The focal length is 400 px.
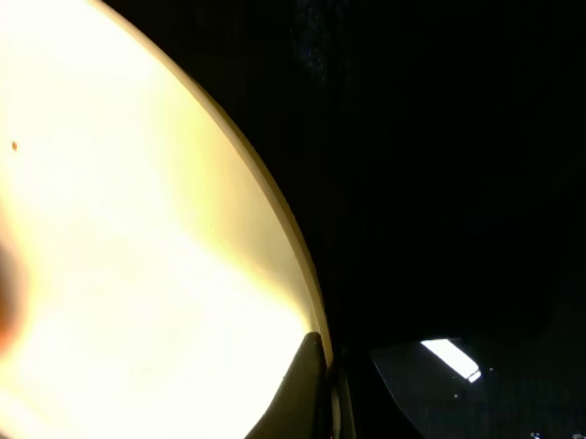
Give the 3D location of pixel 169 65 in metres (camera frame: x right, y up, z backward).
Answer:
(-0.028, 0.035, -0.091)

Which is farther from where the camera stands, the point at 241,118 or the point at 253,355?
the point at 253,355

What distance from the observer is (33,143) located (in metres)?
0.11

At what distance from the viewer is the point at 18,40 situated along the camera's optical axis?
10.1 centimetres

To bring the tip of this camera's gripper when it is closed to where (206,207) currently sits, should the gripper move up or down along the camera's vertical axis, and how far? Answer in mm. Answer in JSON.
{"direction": "up", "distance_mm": 37}

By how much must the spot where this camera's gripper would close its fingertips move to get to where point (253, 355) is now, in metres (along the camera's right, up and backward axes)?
(-0.017, -0.003, -0.015)

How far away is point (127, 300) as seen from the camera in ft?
0.40

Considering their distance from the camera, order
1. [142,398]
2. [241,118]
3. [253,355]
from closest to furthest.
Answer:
[241,118]
[253,355]
[142,398]

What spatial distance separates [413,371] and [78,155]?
10.2 centimetres

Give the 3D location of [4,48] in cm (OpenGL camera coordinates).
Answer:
(-7.2, 4.3, -10.3)

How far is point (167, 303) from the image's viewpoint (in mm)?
115

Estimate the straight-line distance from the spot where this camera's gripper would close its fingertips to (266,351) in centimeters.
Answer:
1.9

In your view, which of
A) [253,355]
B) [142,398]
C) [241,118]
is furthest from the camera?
[142,398]

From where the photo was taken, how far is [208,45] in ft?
0.29

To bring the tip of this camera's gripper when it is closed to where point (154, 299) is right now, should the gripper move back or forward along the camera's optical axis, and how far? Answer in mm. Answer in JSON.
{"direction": "forward", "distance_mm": 22}

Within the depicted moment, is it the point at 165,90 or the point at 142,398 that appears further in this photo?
the point at 142,398

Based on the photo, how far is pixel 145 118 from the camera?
0.315 ft

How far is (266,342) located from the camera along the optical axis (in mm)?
107

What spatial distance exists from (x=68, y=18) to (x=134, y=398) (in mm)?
113

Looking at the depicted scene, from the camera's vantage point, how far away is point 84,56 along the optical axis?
9.6 cm

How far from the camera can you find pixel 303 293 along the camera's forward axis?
3.82 inches

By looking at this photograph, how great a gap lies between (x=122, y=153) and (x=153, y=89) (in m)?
0.02

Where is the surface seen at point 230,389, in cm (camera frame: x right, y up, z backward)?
(-1.8, -5.0, -11.7)

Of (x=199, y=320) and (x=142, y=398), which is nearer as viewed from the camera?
(x=199, y=320)

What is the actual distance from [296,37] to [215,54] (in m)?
0.02
